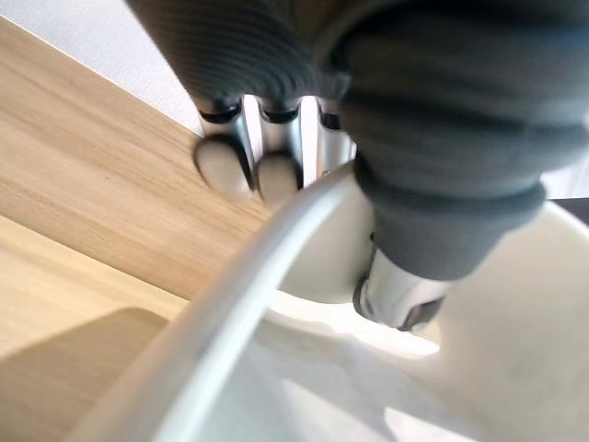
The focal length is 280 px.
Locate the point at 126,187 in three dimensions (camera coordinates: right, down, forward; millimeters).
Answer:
(-58, -14, 91)

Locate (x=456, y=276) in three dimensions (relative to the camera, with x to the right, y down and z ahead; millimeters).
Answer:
(39, 12, 71)

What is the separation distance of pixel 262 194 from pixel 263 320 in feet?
0.172

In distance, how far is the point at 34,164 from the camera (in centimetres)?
8.3

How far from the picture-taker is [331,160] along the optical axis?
111 millimetres

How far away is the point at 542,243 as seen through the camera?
0.090 meters

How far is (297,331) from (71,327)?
82mm

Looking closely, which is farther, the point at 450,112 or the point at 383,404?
the point at 383,404

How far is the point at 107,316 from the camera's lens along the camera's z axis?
0.078m

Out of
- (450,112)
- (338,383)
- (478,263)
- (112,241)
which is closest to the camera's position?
(450,112)

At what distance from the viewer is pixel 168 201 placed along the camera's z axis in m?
0.096

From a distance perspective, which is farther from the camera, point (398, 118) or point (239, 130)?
point (239, 130)

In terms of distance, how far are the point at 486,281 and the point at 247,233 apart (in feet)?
0.301

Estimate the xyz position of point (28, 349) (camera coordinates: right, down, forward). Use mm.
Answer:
(-61, 27, 61)

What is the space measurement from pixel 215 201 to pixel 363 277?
2.30 inches

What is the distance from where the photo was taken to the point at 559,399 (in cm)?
10.7

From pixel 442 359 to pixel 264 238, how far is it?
0.125 meters

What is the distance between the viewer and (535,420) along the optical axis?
0.117 meters

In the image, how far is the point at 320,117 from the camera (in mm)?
94

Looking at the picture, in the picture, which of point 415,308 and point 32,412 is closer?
point 32,412

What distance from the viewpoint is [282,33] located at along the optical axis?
2.16 inches

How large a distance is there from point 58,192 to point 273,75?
0.247 feet

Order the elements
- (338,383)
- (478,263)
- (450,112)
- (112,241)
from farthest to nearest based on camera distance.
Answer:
(338,383)
(112,241)
(478,263)
(450,112)
